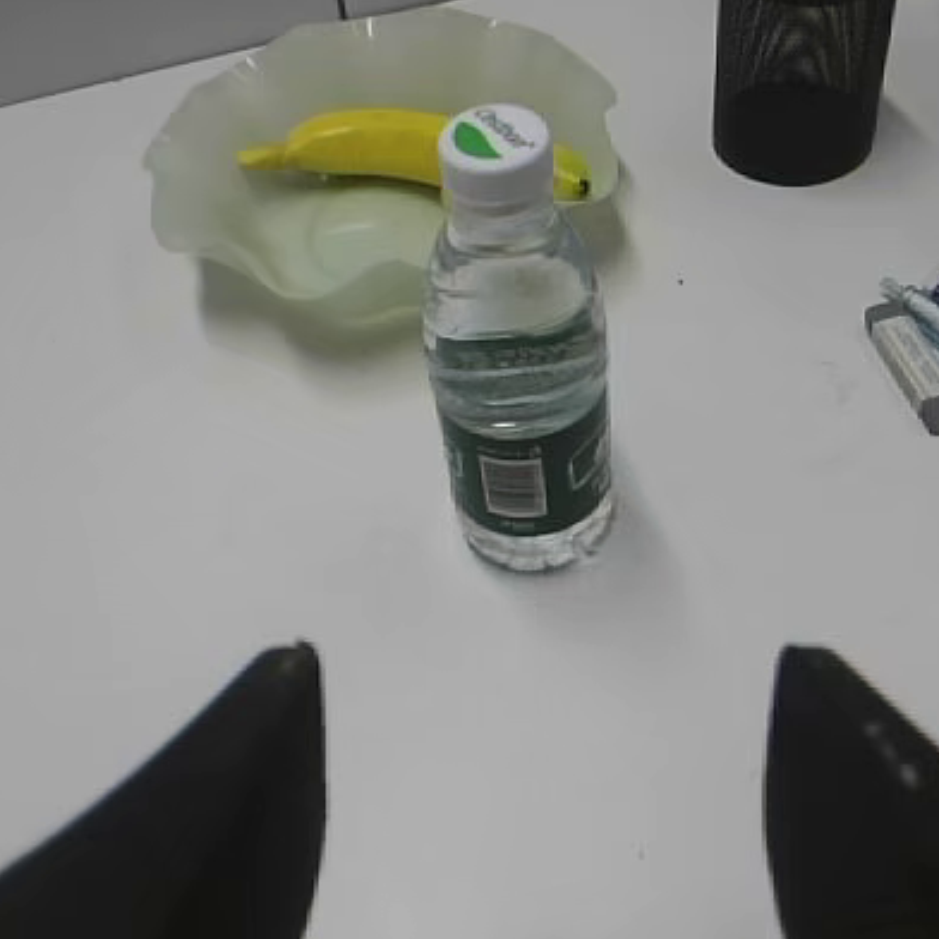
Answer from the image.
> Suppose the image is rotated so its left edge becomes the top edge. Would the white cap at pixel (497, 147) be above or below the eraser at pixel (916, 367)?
Above.
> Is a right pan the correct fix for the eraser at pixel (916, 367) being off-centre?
Yes.
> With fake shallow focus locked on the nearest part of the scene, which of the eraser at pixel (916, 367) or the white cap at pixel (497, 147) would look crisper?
The white cap.
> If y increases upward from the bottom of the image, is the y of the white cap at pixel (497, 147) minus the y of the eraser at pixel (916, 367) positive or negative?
Positive.
